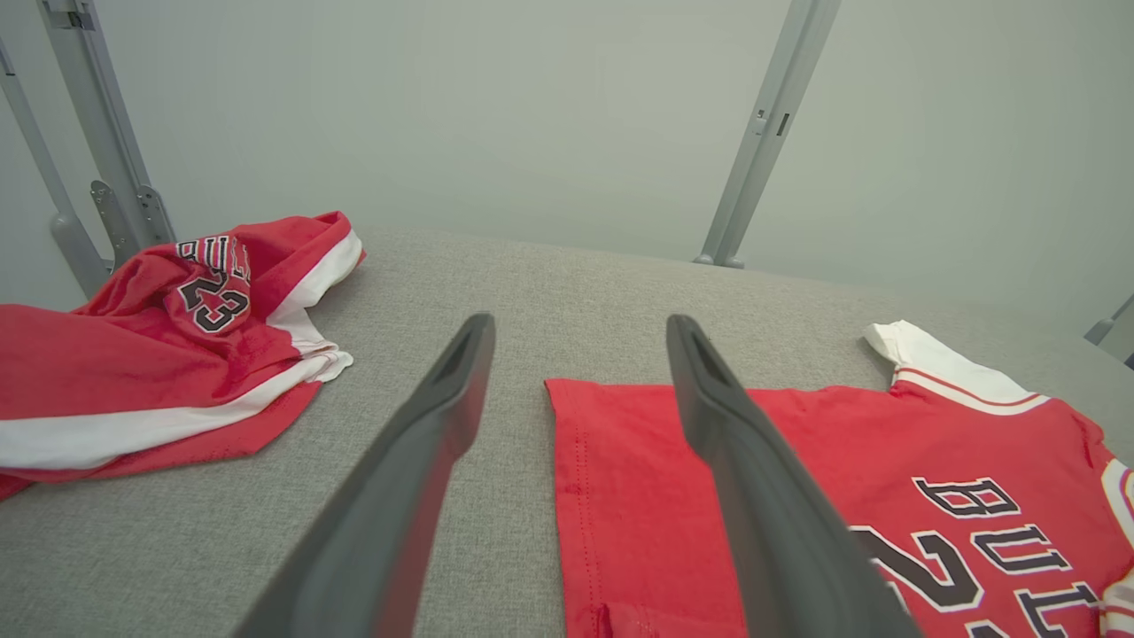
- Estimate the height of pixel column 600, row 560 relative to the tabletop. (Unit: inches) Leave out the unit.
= 0.0
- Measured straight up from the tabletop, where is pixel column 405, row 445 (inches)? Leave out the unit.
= 6.1
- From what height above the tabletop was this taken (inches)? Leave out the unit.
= 8.6
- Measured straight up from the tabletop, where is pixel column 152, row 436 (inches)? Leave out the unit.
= 0.6
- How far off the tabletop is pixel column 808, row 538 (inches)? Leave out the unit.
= 6.5
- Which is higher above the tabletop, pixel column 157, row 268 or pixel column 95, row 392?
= pixel column 157, row 268
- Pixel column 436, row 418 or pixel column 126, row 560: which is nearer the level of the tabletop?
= pixel column 126, row 560
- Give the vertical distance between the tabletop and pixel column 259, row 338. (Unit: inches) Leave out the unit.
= 0.7
